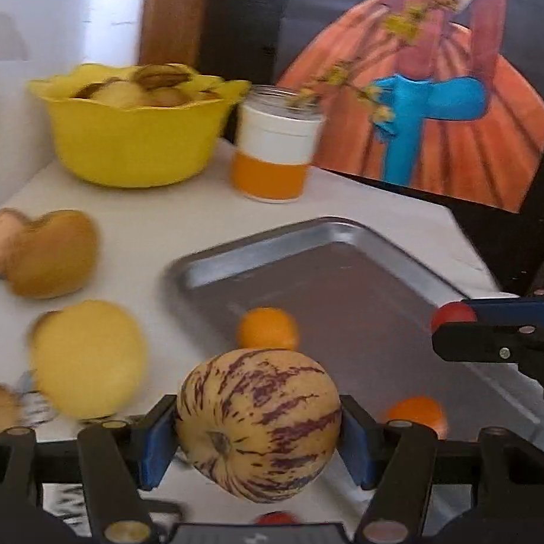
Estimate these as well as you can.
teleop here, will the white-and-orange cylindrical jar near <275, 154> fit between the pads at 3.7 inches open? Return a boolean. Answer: True
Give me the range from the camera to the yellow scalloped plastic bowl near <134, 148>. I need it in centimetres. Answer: 34.5 centimetres.
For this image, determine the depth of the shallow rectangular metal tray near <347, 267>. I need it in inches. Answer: 13.6 inches.
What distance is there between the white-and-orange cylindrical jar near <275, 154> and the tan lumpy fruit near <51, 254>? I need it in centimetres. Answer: 23.2 centimetres.
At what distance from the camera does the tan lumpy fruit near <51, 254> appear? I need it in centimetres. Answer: 24.0 centimetres.
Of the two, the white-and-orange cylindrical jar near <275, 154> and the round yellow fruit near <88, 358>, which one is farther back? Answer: The white-and-orange cylindrical jar.
